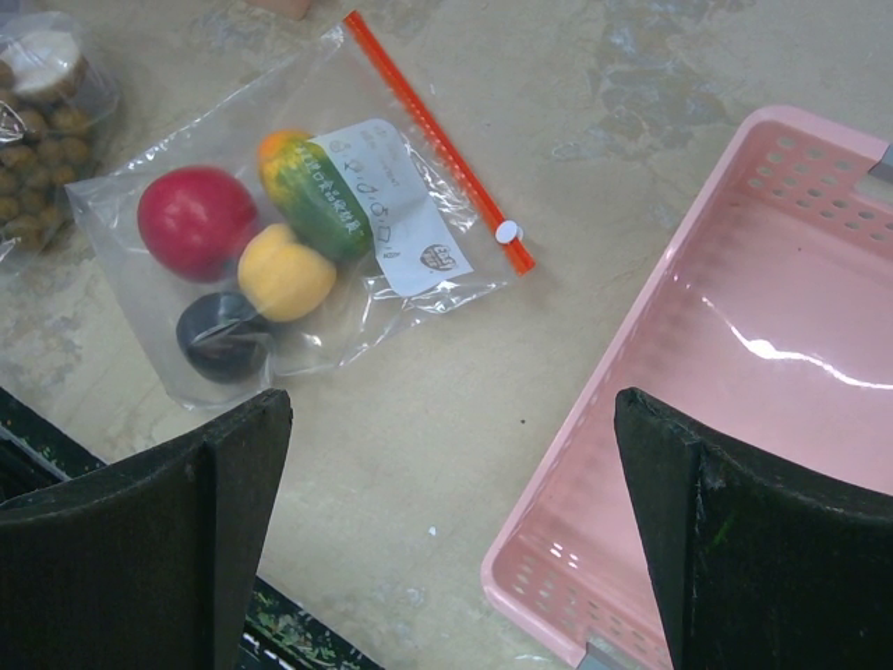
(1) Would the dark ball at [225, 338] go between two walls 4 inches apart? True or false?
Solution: True
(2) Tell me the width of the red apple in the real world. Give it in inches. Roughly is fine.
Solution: Roughly 3 inches
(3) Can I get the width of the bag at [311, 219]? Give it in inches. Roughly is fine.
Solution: Roughly 11 inches
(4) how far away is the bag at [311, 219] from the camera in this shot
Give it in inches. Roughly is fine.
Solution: Roughly 14 inches
